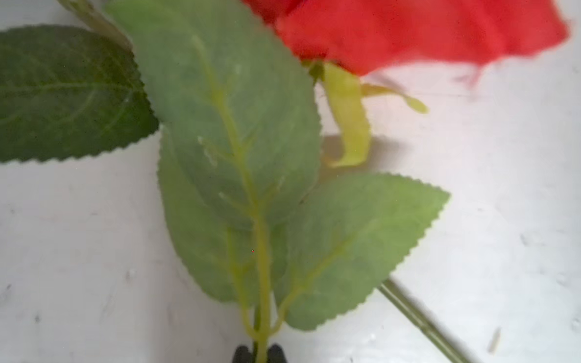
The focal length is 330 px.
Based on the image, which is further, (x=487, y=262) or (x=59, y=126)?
(x=487, y=262)

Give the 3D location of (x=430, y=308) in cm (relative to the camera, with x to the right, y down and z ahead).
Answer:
(4.4, 3.8, 11.1)

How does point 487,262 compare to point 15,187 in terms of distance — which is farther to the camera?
point 487,262

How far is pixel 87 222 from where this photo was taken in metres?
0.094

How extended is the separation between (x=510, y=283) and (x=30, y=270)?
150 mm

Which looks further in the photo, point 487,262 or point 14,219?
point 487,262

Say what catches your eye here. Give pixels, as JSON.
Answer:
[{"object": "thin green leaf stalk", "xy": [261, 284]}]

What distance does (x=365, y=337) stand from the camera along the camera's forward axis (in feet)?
0.356

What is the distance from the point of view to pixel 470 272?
113mm

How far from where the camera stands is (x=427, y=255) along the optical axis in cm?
11.1

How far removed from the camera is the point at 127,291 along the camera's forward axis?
9.6 cm

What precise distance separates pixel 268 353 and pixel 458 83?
95 millimetres

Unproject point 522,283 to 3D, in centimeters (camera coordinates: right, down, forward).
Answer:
(7.4, 3.0, 11.6)

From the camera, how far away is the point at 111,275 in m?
0.096

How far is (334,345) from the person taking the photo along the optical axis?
0.352 ft

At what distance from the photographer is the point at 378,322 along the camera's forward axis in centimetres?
10.9

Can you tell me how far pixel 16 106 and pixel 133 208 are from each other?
0.042 m

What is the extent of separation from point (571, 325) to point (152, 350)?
13.5 cm
